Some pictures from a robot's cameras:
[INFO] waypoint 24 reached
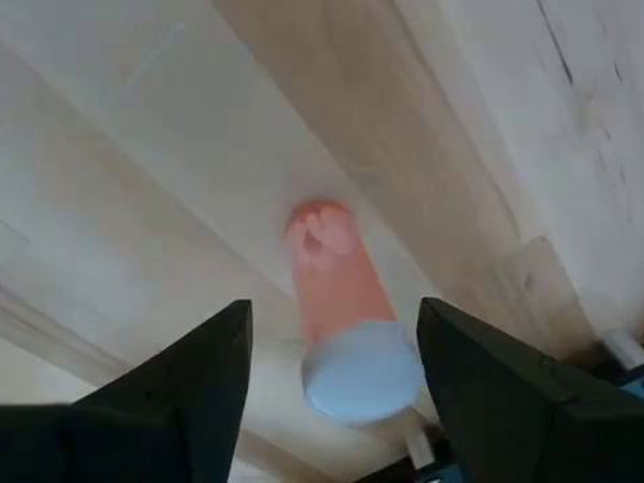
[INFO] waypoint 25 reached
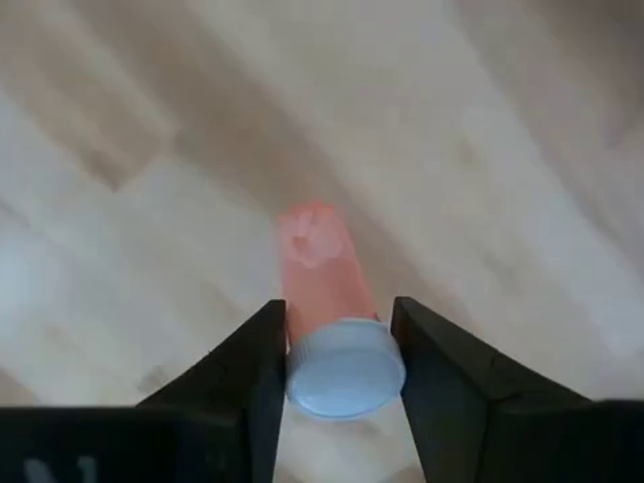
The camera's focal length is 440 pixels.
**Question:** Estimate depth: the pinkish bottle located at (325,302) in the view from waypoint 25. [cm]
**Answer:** about 10.8 cm

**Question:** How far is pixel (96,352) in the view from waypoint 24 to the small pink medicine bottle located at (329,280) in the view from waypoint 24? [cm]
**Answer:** about 10.4 cm

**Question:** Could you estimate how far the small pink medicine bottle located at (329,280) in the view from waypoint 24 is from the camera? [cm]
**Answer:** about 11.3 cm

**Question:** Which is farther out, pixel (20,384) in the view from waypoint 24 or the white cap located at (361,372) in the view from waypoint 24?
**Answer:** pixel (20,384) in the view from waypoint 24

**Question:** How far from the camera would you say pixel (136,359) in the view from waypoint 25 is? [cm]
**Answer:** about 23.7 cm

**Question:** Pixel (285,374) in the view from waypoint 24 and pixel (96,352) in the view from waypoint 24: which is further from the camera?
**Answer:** pixel (285,374) in the view from waypoint 24

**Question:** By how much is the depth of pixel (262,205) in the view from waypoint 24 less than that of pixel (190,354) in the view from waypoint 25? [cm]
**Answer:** 10.1 cm

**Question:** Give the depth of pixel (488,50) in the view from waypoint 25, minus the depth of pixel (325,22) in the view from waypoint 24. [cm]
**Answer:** 6.5 cm

